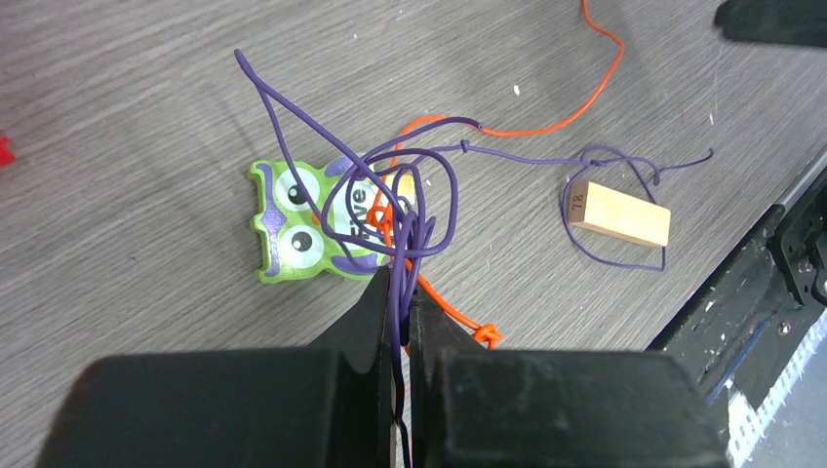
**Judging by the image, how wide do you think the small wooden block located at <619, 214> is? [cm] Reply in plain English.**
Measured across, the small wooden block located at <619, 214> comes to 2.8 cm.

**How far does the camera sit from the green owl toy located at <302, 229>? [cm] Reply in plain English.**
The range from the camera to the green owl toy located at <302, 229> is 16.9 cm.

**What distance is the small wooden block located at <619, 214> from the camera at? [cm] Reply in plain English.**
From the viewpoint of this photo, the small wooden block located at <619, 214> is 25.2 cm away.

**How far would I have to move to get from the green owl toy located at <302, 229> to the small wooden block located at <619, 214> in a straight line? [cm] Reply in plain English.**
The distance separating the green owl toy located at <302, 229> and the small wooden block located at <619, 214> is roughly 18.8 cm.

